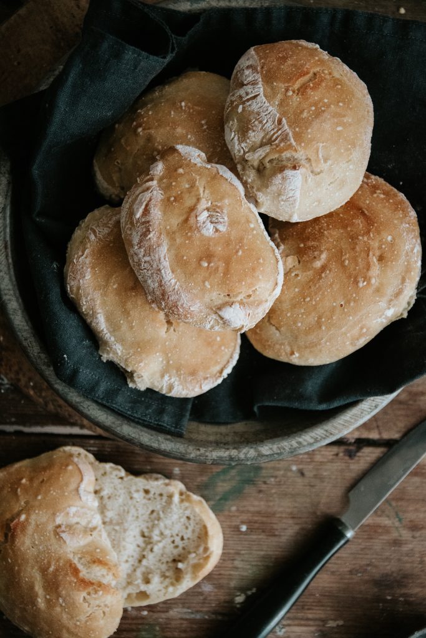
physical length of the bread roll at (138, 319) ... 10.0 cm.
